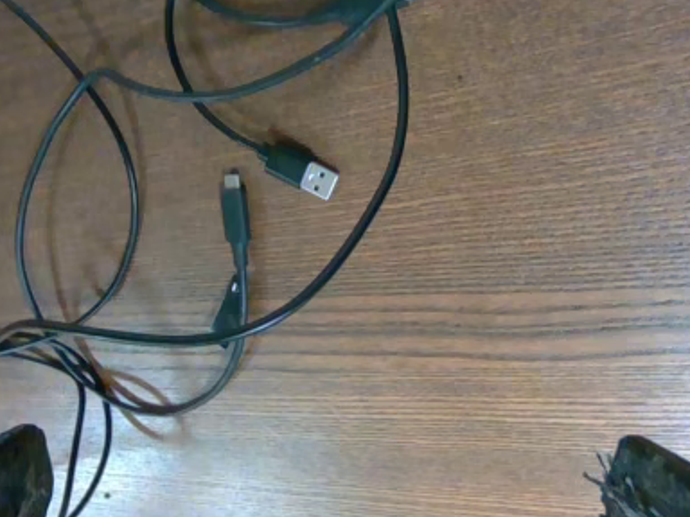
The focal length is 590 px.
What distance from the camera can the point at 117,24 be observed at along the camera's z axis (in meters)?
0.26

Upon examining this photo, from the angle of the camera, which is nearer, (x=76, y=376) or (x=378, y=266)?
(x=378, y=266)

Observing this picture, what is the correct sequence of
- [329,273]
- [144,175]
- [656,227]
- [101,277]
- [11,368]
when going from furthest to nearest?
[11,368] > [101,277] > [144,175] > [329,273] > [656,227]

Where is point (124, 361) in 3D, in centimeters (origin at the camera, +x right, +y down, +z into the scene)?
(-11.9, 5.6, 31.4)

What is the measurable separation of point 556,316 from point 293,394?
12.6 cm

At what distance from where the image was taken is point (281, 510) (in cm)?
30.3

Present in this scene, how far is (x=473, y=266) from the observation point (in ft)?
0.76

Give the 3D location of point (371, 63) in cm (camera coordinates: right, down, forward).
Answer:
(1.0, -7.5, 22.3)

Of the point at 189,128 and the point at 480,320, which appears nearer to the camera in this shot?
the point at 480,320

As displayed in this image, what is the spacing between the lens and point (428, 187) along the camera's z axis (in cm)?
22.9

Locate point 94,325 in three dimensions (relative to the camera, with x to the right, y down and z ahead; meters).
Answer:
(-0.137, 0.037, 0.316)

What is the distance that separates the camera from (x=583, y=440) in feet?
0.77

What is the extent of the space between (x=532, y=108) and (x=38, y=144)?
24.1 cm

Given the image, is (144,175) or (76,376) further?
(76,376)

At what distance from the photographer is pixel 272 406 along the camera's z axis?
28.6 cm

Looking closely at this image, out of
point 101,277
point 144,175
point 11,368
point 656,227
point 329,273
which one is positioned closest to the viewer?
point 656,227

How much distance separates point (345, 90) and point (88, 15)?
0.13 meters

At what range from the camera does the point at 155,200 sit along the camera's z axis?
10.93 inches

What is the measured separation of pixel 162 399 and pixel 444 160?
0.20 metres

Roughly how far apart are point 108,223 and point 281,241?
0.321ft

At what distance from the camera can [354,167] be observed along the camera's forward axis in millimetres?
237

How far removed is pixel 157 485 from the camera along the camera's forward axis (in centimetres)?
33.3

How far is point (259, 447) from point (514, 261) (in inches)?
6.34
